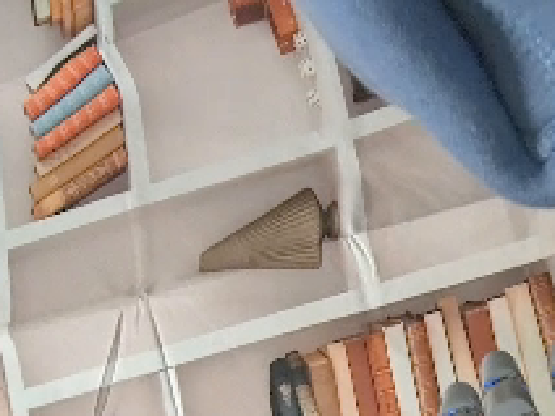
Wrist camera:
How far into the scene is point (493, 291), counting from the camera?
439 millimetres
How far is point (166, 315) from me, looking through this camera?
551 millimetres
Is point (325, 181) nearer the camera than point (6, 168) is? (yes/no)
Yes
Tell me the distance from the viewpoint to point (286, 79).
575 millimetres
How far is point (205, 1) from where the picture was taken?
614 millimetres
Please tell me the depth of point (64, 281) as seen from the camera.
607 millimetres
